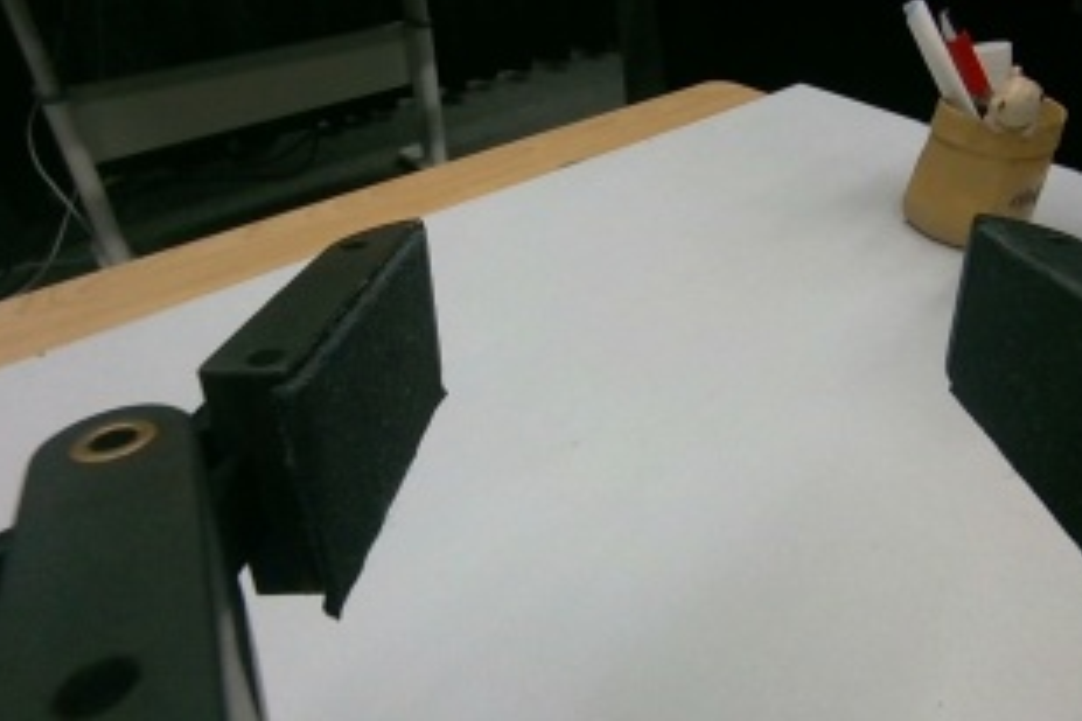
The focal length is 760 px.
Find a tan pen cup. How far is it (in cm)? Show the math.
Position in the image: (982, 169)
Edge pixels: (926, 144), (1041, 187)
Apparent span = √((1041 - 926)² + (187 - 144)²) = 123 px
True span ≈ 7.0 cm
Depth = focal length · true span / apparent span = 760 · 7.0 / 123 = 43.3 cm
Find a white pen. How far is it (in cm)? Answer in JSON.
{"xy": [919, 19], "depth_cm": 43.1}
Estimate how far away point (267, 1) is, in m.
1.955
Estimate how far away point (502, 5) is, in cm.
249.0
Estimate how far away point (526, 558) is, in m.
0.270
